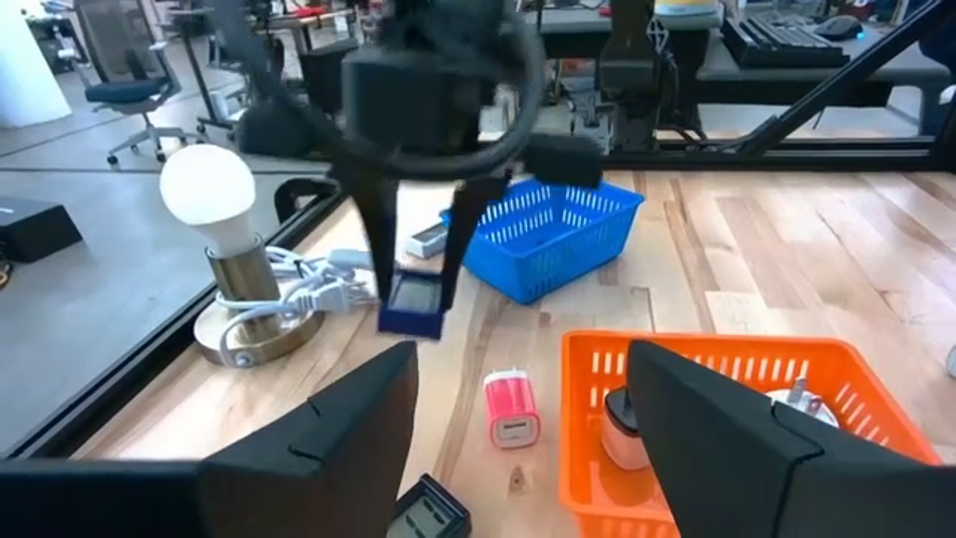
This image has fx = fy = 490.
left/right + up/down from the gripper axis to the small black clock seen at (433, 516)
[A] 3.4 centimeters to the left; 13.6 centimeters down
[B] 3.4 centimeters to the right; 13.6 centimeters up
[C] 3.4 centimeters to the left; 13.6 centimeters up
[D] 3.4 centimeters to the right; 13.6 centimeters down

A

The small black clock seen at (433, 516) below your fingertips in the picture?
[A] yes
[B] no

A

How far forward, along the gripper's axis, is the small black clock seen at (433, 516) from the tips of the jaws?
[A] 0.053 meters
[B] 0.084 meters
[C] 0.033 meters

B

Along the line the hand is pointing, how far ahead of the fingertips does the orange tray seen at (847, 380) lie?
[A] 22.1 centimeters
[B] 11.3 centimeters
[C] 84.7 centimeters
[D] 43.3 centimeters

B

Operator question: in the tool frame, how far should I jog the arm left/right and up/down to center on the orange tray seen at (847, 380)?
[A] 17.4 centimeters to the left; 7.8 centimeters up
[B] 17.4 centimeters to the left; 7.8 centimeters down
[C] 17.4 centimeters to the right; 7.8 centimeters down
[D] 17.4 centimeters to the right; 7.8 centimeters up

C

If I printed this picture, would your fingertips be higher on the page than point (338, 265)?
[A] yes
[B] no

B

